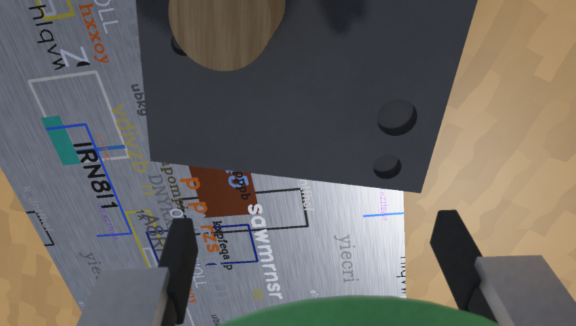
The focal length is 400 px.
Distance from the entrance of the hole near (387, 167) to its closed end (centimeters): 0.4
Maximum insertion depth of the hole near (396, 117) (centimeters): 0.4
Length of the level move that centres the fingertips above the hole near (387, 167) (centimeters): 4.5
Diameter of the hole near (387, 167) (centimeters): 1.5
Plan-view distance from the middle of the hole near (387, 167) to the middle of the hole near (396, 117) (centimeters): 2.8
